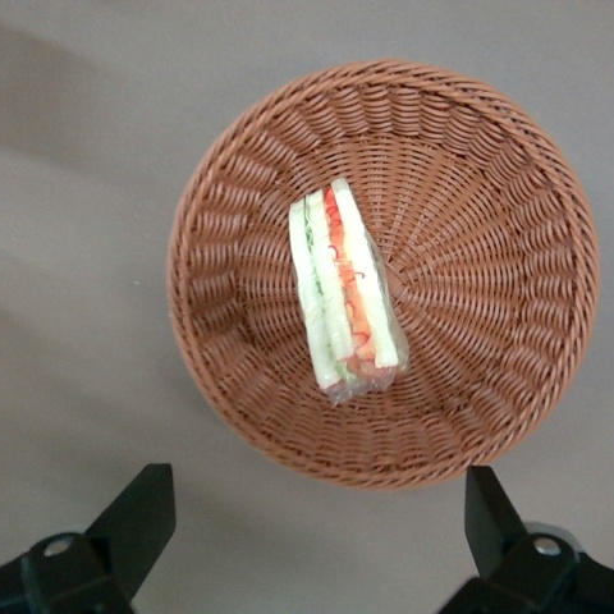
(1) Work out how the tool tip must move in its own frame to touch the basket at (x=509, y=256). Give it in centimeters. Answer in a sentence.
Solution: Move 12.5 cm to the right, 6.0 cm up and 21.8 cm forward.
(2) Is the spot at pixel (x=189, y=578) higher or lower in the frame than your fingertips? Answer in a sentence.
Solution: In the frame, the spot at pixel (x=189, y=578) appears lower than the fingertips.
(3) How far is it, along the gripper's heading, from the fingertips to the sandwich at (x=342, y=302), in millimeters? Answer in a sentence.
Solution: Ignoring sideways offset, the sandwich at (x=342, y=302) is ahead of the fingertips along the gripper's axis by 129 mm.
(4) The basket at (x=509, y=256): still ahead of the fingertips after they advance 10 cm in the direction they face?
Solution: Yes
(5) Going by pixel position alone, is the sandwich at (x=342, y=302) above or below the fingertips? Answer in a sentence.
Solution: The sandwich at (x=342, y=302) appears above the fingertips in the shot.
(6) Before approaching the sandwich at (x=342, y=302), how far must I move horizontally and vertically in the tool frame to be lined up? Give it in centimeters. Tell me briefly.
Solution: It's 0.2 cm to the right and 3.8 cm up.
